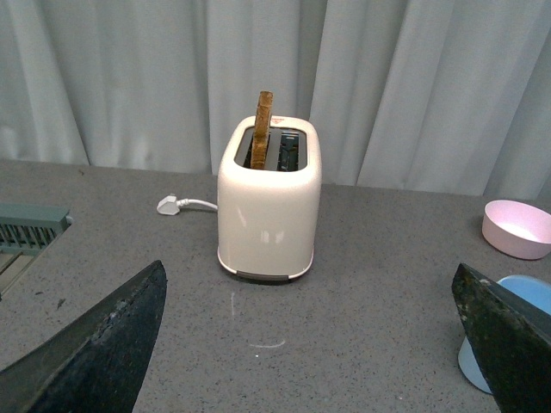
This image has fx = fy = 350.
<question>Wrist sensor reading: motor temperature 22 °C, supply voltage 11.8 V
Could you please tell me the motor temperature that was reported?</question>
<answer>22 °C</answer>
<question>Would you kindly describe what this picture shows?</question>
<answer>A cream toaster with a brown slice sticking out of its slot stands on a speckled grey surface in front of a pale curtain, with a white plug behind it, pink and blue containers to the right, a grey-green object at the left edge and dark gripper fingers in the foreground.</answer>
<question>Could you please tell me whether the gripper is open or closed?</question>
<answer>The gripper is open.</answer>
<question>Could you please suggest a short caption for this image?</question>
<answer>A cream toaster on a grey surface, seen between a gripper's dark fingers.</answer>
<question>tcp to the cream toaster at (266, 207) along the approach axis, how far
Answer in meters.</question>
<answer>0.27</answer>
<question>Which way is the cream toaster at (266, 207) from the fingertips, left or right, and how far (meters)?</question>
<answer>left by 0.02</answer>
